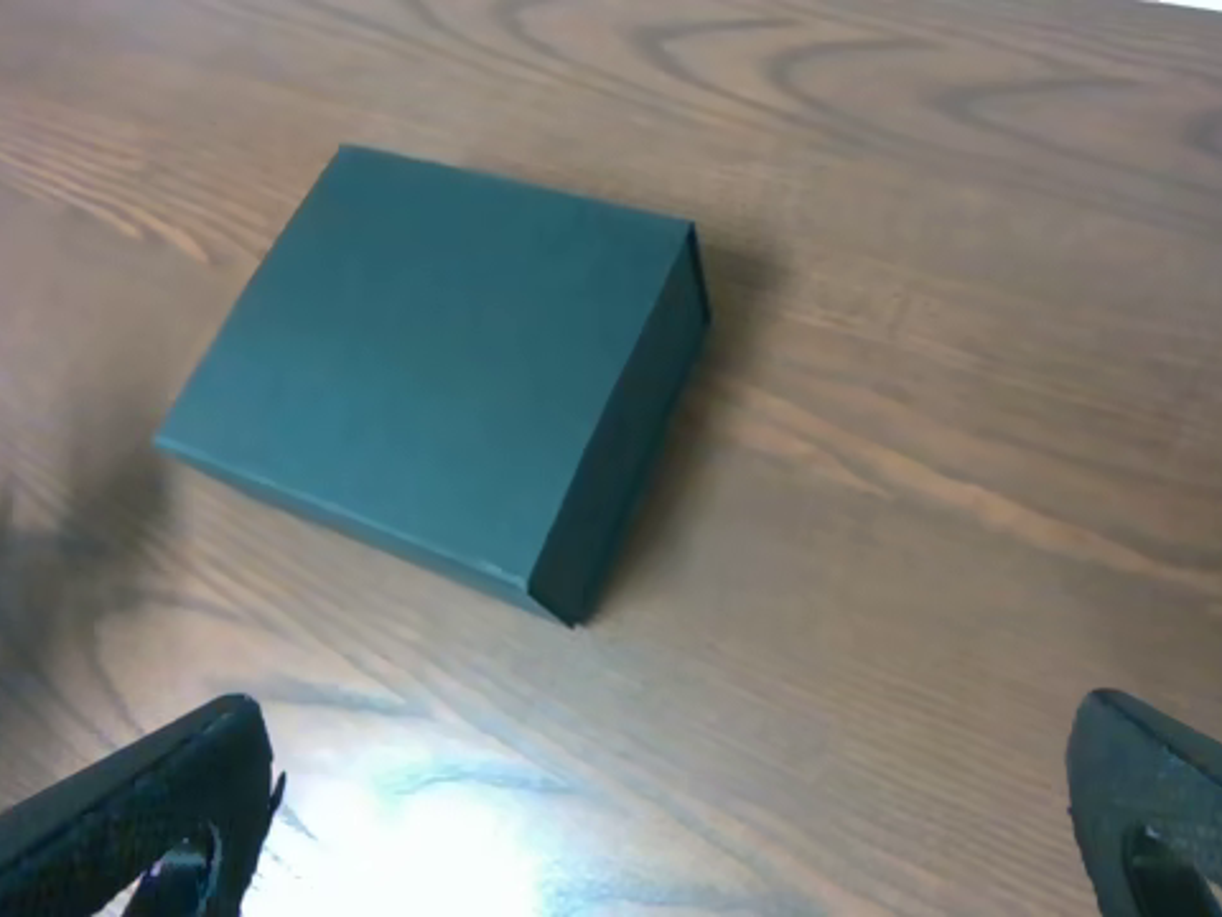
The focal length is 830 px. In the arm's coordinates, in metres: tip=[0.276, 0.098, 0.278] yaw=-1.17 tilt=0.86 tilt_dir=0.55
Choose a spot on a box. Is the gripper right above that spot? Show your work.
Box: at (428, 393)
Spot straight below the gripper: (775, 808)
Error right in the image: about -0.137 m
Error up in the image: about 0.164 m
Image right, in the arm's axes = (cos(yaw), sin(yaw)) = (cos(-1.17), sin(-1.17)) = (0.390, -0.921)
Image up, in the arm's axes = (-sin(yaw), cos(yaw)) = (0.921, 0.390)
Move = error right * image right + error up * image up = -0.137 * (0.390, -0.921) + 0.164 * (0.921, 0.390) = (0.098, 0.190) m
Target = tip + move = (0.276, 0.098) + (0.098, 0.190) = (0.374, 0.288) m
Length of the move = sqrt(0.098^2 + 0.190^2) = 0.214 m
Lined up (within 0.02 m)? 0.214 >= 0.02, so no
